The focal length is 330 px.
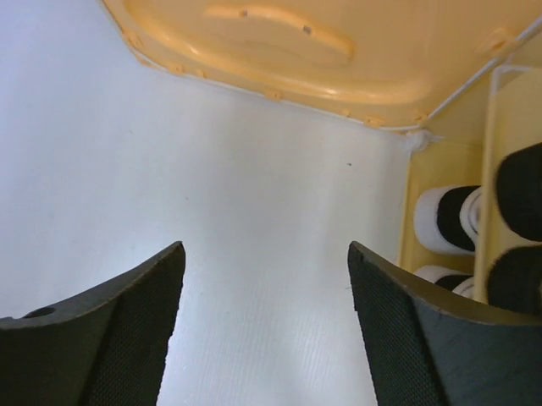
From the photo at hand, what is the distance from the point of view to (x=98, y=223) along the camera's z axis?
1.272 ft

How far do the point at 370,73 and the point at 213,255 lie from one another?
0.253m

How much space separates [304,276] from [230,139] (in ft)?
0.604

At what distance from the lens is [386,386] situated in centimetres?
10.3

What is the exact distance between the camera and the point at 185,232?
0.385 metres

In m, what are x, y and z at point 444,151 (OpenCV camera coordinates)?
(0.209, -0.062, 0.392)

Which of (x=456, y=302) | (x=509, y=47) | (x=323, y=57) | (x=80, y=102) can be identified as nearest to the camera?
(x=456, y=302)

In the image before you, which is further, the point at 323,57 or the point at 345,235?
the point at 345,235

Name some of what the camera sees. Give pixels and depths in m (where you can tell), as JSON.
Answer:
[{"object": "door", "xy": [279, 38]}, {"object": "thin divider", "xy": [487, 169], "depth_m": 0.233}]

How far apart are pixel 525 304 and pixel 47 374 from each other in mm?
237

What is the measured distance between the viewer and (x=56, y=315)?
0.241 ft

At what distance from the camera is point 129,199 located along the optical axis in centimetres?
39.2

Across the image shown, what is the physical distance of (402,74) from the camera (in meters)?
0.300

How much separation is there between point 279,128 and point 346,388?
0.305 m

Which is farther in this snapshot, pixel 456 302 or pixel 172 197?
pixel 172 197

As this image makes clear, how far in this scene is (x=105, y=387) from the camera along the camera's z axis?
7.8 centimetres

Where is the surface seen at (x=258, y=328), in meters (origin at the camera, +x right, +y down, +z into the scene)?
(-0.012, 0.139, 0.367)

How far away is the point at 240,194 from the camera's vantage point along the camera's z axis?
1.285 feet
